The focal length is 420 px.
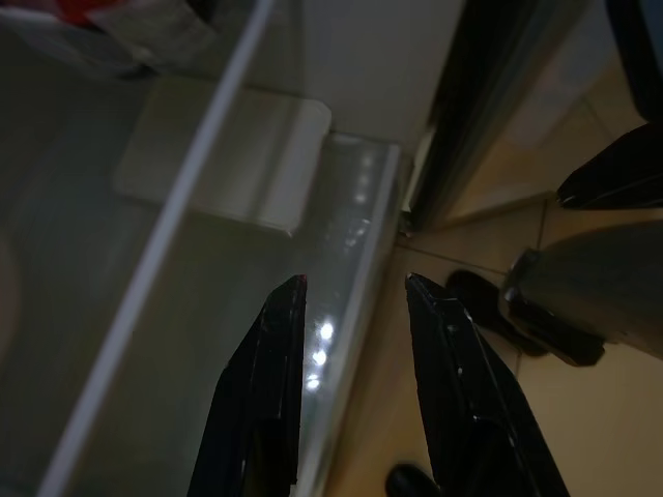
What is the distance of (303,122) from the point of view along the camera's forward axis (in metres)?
0.357

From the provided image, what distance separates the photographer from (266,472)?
2.92 inches

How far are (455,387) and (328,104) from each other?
32.4cm

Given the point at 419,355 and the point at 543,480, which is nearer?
the point at 543,480

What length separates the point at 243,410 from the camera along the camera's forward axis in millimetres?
68

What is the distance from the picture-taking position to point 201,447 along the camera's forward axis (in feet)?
0.211

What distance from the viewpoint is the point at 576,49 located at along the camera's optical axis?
24.0 cm

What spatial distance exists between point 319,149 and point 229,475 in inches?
12.37

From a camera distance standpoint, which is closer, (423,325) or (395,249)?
(423,325)

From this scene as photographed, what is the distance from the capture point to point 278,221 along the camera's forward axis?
0.343m

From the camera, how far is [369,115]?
1.187 ft

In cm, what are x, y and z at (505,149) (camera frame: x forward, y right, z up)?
(38.4, 15.5, 8.9)

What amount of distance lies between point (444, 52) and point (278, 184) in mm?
160

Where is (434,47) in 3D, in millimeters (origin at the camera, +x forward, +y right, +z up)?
(262, 62, 125)

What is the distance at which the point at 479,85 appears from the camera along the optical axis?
0.977ft

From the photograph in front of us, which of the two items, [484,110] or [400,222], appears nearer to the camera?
[484,110]

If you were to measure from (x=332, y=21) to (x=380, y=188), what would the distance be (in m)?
0.163
